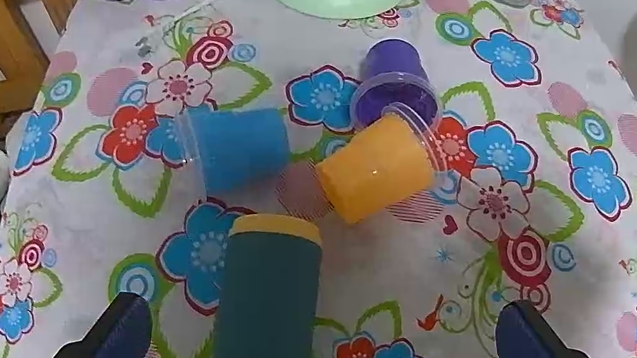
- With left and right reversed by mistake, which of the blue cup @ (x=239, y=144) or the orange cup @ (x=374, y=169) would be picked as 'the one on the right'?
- The blue cup.
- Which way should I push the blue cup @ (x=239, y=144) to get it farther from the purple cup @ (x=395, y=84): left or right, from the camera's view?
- Left.
